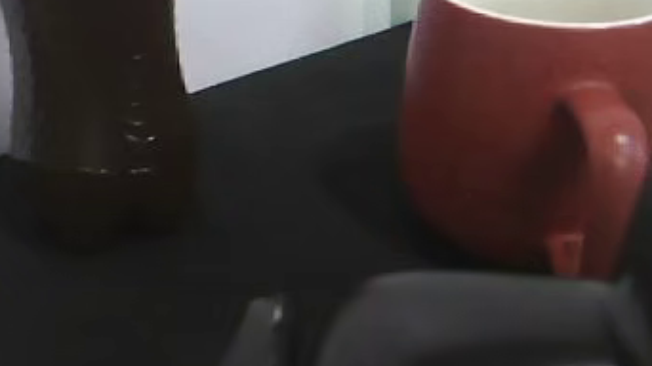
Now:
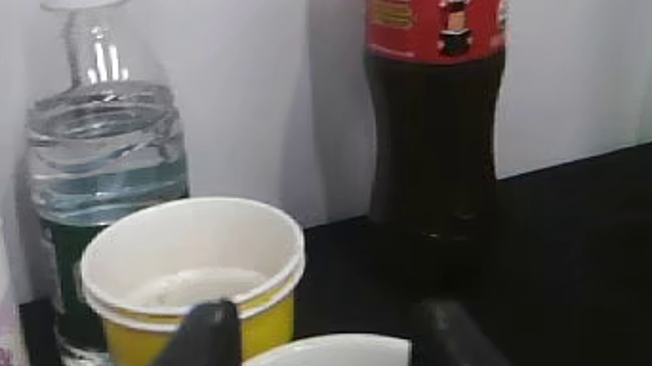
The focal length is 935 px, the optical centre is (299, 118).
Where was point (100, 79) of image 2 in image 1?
out of view
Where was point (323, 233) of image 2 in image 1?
out of view
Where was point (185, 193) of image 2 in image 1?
out of view
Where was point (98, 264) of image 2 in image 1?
out of view
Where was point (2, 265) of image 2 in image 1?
out of view
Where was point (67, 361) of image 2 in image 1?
out of view
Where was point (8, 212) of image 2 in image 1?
out of view
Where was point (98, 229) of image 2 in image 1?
out of view
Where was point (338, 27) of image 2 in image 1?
out of view
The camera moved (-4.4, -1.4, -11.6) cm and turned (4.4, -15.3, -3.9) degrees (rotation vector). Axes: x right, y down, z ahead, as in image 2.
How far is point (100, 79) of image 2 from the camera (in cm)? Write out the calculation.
Same point in image 1: out of view, so can't triangulate
Depth by eye ~ 35.1 cm
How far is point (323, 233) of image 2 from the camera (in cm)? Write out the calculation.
Same point in image 1: out of view, so can't triangulate
Depth by eye ~ 48.7 cm
